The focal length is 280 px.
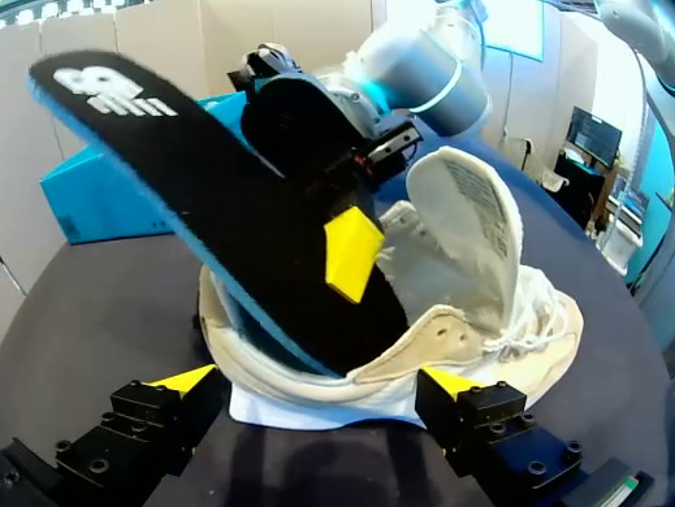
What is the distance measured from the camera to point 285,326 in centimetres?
9.2

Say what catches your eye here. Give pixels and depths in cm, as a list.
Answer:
- insole (207, 187): 8.7 cm

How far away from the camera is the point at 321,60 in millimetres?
1820

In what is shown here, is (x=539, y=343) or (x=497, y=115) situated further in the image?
(x=497, y=115)

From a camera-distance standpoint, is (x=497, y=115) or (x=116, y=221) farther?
(x=497, y=115)

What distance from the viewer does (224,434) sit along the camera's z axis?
5.88 inches

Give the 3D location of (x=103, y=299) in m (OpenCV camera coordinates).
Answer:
(-0.277, 0.051, 0.236)

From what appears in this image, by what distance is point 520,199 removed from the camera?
41.8 cm

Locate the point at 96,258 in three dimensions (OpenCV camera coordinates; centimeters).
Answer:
(-35.9, 0.1, 29.7)

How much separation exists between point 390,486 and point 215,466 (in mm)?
117

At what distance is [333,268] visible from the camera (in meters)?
0.12

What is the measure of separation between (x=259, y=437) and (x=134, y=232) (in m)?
0.34

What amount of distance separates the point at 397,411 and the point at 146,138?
16.7cm

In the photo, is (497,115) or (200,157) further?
(497,115)

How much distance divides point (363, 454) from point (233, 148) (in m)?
0.19

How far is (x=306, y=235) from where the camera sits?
121 millimetres

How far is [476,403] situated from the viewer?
6.9 centimetres

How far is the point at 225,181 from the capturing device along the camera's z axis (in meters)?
0.10
